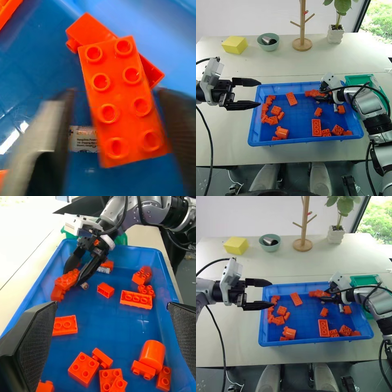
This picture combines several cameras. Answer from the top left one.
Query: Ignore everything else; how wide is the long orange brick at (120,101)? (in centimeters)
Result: 3.0 cm
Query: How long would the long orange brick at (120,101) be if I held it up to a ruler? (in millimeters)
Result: 61 mm
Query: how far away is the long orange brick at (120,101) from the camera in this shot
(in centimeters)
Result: 9.3 cm
